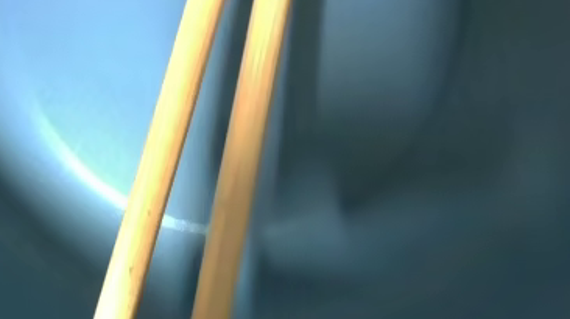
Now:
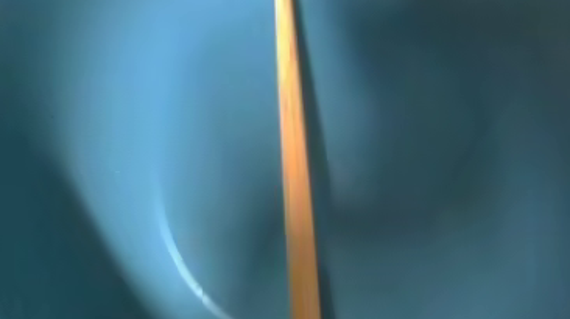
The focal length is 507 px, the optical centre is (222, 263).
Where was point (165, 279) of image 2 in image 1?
[23, 138]
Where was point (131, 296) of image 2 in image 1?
out of view
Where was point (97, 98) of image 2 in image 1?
out of view
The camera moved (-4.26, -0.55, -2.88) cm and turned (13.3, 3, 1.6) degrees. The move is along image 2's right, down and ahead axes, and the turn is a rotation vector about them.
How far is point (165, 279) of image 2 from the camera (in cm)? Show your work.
In image 1: (23, 138)
Lens distortion: small
Without the rotation = (23, 138) rotated by (-13.3, -3, -1.6) degrees = (-4, 263)
Parallax in x = -4 - 165 = -169 px
Pixels from centre = -4 - 222 = -226 px
Depth = (focal length * move right - pixels from centre * move ahead) / parallax = (507 * (-4.26) - (-226) * (-2.88)) / (-169) = (-2159.82 - 650.88) / (-169) = -2810.7 / (-169) = 16.6 cm
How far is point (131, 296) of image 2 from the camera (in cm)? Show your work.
In image 1: out of view, so can't triangulate
Depth ≈ 16.0 cm
